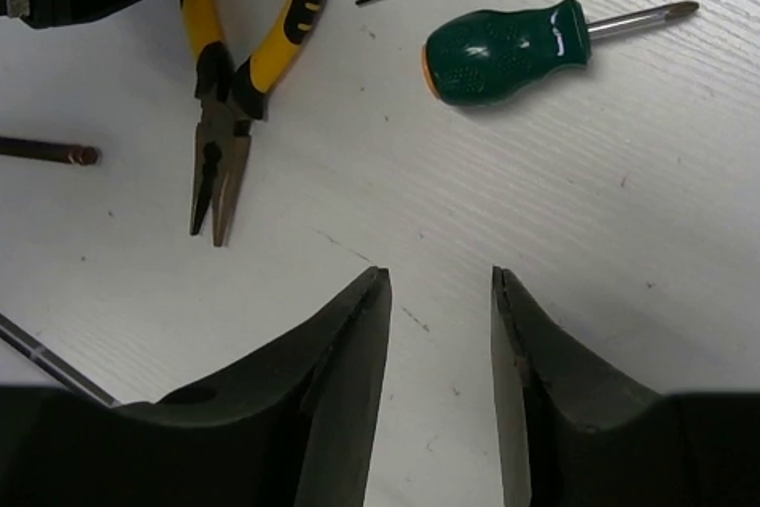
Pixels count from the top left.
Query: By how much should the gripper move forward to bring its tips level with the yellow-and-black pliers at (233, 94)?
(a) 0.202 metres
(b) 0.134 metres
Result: (b) 0.134 metres
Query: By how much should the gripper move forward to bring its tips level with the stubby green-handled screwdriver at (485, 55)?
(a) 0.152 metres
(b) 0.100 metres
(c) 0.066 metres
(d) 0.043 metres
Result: (b) 0.100 metres
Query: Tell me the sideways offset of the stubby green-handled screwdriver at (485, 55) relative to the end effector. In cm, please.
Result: Right: 1.2 centimetres
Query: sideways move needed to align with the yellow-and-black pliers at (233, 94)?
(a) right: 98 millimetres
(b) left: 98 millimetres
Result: (b) left: 98 millimetres
